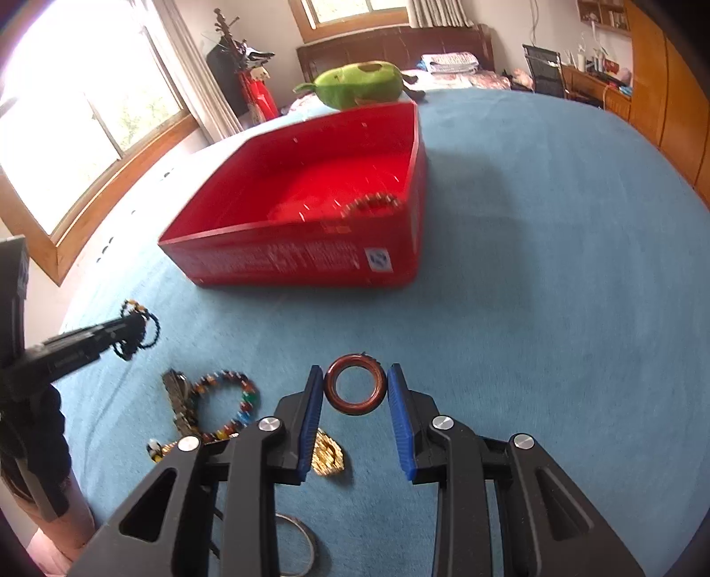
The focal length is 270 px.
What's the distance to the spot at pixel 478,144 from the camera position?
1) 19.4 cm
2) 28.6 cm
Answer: 2) 28.6 cm
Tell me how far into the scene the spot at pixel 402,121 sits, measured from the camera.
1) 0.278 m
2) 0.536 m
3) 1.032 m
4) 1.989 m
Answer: 1) 0.278 m
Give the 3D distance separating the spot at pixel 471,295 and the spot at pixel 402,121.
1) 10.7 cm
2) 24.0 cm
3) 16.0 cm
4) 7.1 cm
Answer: 2) 24.0 cm
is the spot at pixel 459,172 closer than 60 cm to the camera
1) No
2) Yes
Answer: 2) Yes
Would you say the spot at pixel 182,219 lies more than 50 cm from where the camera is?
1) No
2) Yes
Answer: 1) No
